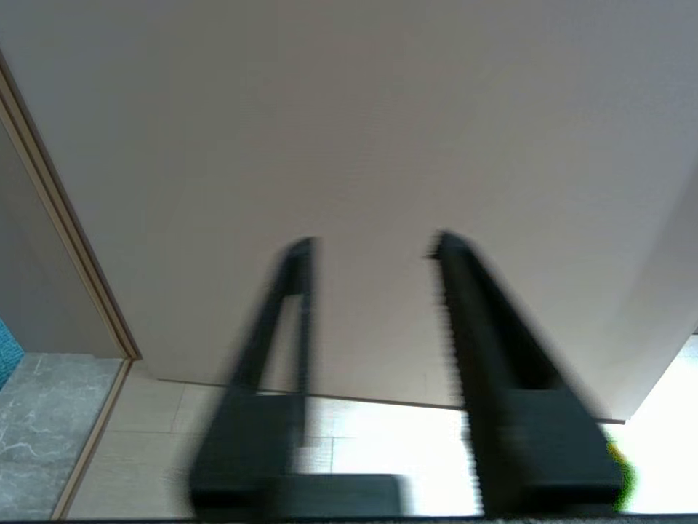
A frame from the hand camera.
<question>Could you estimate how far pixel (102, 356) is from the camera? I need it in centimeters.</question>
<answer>96.1</answer>
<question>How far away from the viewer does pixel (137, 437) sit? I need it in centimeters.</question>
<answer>85.9</answer>
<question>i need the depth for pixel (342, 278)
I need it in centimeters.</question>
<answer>71.8</answer>
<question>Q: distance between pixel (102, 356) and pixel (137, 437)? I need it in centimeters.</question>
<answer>20.3</answer>
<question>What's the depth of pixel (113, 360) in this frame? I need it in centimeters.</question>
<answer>95.7</answer>
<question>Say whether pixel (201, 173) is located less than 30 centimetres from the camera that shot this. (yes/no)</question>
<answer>no</answer>
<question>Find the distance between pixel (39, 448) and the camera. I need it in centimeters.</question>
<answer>82.0</answer>
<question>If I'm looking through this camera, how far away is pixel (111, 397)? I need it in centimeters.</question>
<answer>90.3</answer>
